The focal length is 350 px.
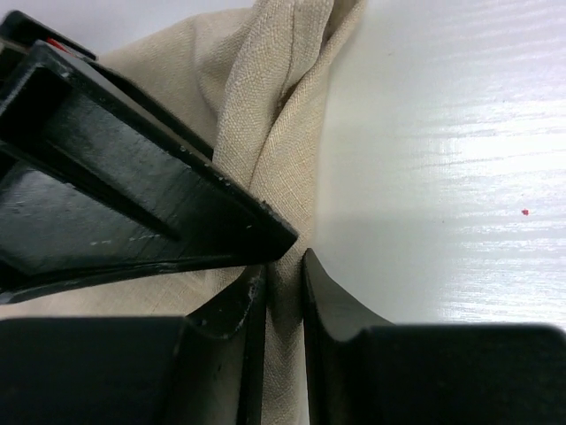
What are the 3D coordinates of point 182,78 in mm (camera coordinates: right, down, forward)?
(-52, -66, 169)

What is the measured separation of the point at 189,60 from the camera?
0.166 meters

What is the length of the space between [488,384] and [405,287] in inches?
4.39

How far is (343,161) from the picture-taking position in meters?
0.146

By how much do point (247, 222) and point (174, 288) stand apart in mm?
96

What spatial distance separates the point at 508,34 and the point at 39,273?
172 millimetres

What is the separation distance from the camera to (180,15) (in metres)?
0.175

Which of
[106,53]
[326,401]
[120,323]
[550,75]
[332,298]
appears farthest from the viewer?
[106,53]

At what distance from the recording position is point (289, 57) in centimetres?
13.6

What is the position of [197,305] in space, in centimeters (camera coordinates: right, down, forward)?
(-4.5, 4.6, 17.3)

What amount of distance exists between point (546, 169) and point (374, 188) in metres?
0.060

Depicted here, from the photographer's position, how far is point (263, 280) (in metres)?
0.115

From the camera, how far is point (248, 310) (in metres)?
0.086

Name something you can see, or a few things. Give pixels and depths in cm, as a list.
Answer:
- bench [442,133]: 13.2 cm

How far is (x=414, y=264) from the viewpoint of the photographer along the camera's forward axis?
0.137m

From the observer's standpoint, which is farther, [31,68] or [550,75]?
[550,75]

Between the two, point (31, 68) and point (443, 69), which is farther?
point (443, 69)

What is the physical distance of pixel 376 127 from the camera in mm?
141
